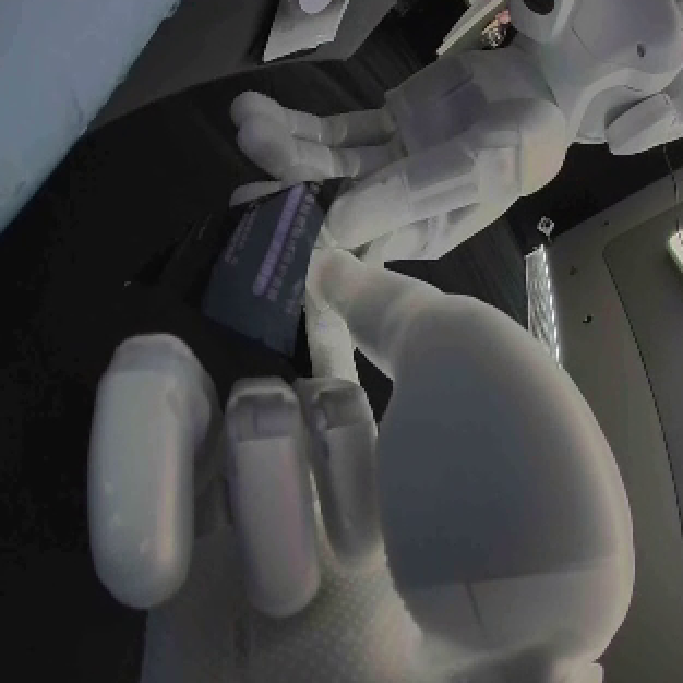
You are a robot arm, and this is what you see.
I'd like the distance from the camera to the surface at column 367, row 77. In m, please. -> 1.292
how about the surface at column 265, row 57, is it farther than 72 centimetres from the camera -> No.
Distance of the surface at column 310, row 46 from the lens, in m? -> 0.361
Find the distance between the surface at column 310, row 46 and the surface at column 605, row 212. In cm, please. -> 289.8
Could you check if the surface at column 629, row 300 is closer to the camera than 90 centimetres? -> No.
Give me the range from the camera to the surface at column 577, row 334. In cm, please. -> 156.9
